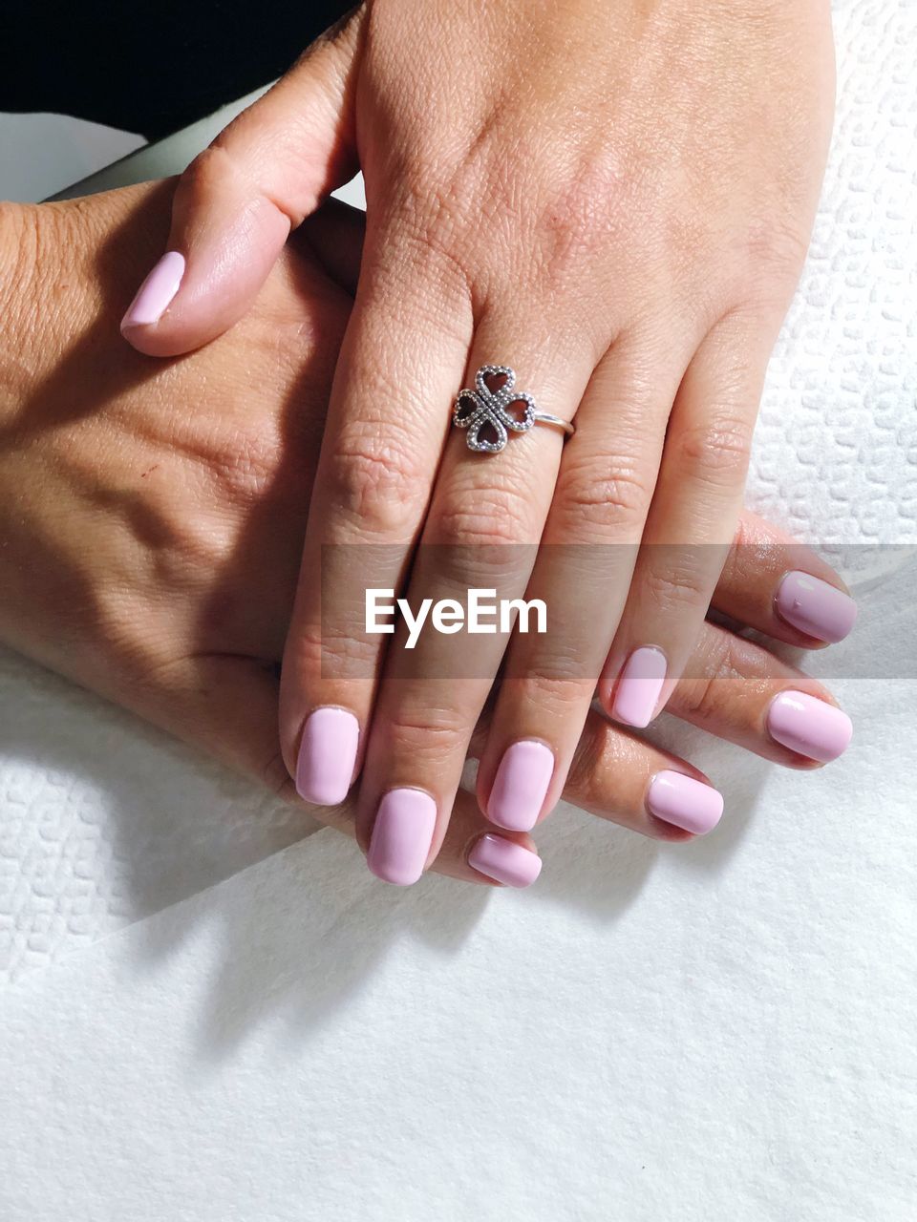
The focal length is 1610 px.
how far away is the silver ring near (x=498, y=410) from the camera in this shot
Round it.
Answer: 11 inches
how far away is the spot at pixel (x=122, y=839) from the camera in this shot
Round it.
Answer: 12 inches
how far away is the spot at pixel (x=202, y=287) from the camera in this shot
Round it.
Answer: 11 inches
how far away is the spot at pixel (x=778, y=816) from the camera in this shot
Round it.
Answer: 13 inches
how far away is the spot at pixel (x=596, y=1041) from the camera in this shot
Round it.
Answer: 12 inches
